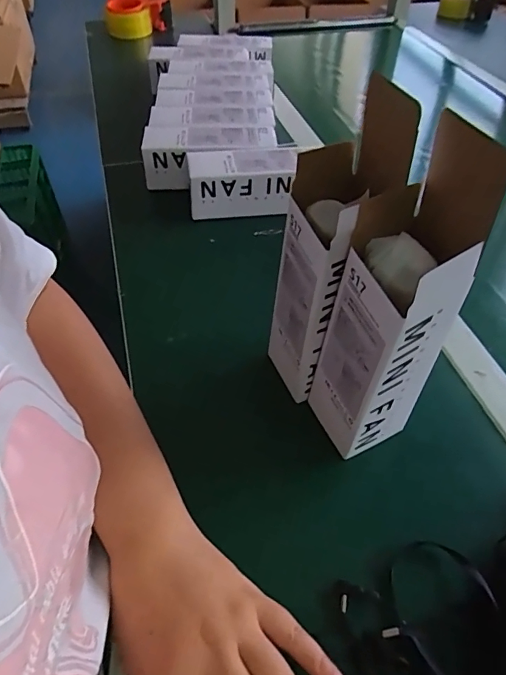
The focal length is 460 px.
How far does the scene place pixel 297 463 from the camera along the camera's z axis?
38.5cm

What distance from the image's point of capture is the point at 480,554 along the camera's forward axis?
321mm

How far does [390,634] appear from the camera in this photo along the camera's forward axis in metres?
0.29

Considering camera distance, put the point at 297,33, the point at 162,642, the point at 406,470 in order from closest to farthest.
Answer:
1. the point at 162,642
2. the point at 406,470
3. the point at 297,33

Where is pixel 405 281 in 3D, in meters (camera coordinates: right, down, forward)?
(0.086, -0.032, 0.260)

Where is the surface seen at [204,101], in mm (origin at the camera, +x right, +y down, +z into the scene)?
(-73, -350, 689)

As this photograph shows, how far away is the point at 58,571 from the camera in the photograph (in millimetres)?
171

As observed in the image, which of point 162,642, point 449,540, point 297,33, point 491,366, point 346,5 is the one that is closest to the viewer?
point 162,642

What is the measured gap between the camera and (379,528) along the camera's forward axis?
330 mm

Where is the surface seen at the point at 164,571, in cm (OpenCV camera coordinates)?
(-5.0, 13.1, 26.0)

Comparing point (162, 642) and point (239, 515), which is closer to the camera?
point (162, 642)

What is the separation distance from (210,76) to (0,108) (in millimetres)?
2092

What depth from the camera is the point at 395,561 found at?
0.31 m

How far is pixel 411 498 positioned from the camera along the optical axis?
347 mm

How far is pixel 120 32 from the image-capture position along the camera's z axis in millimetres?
1094

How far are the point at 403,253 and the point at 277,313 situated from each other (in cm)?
14.2

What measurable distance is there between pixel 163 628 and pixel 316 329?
20.8cm

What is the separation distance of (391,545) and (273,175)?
41.6 cm

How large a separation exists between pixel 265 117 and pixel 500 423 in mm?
503

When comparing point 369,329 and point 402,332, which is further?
point 369,329

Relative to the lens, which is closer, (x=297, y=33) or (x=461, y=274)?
(x=461, y=274)

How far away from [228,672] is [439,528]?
178 millimetres

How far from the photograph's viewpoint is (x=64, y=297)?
1.271 feet
